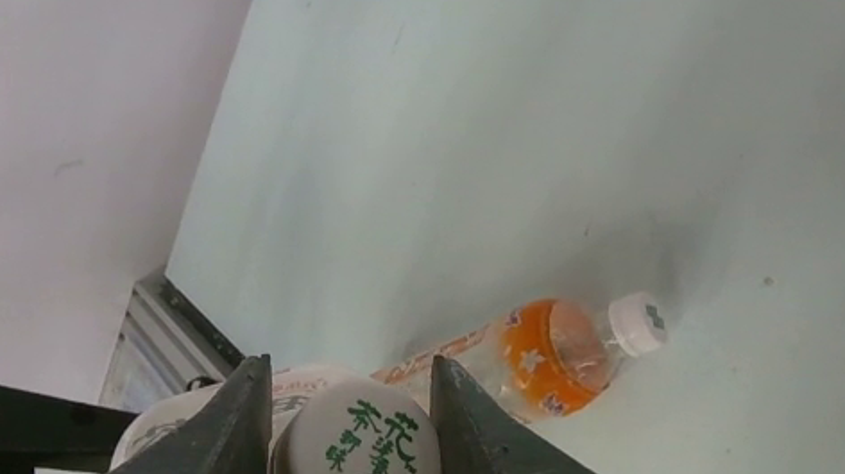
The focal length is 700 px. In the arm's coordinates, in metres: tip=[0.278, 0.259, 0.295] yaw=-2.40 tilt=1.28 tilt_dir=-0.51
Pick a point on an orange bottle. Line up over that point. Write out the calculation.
Orange bottle: at (552, 355)
Going straight down, the gripper lands at: (783, 423)
Error right in the image: about -0.087 m
Error up in the image: about 0.038 m
Image right, in the arm's axes = (cos(yaw), sin(yaw)) = (cos(-2.40), sin(-2.40)) = (-0.737, -0.675)
Image up, in the arm's axes = (-sin(yaw), cos(yaw)) = (0.675, -0.737)
Move = error right * image right + error up * image up = -0.087 * (-0.737, -0.675) + 0.038 * (0.675, -0.737) = (0.090, 0.031) m
Goal = tip + move = (0.278, 0.259) + (0.090, 0.031) = (0.368, 0.290) m
Length of the move = sqrt(0.090^2 + 0.031^2) = 0.095 m
Already lined up (within 0.02 m)? 0.095 >= 0.02, so no
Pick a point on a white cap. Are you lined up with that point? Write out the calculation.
White cap: at (634, 315)
Going straight down, the gripper lands at: (783, 423)
Error right in the image: about -0.046 m
Error up in the image: about 0.055 m
Image right, in the arm's axes = (cos(yaw), sin(yaw)) = (cos(-2.40), sin(-2.40)) = (-0.737, -0.675)
Image up, in the arm's axes = (-sin(yaw), cos(yaw)) = (0.675, -0.737)
Move = error right * image right + error up * image up = -0.046 * (-0.737, -0.675) + 0.055 * (0.675, -0.737) = (0.071, -0.009) m
Goal = tip + move = (0.278, 0.259) + (0.071, -0.009) = (0.349, 0.250) m
Length of the move = sqrt(0.071^2 + (-0.009)^2) = 0.072 m
Lined up (within 0.02 m)? 0.072 >= 0.02, so no
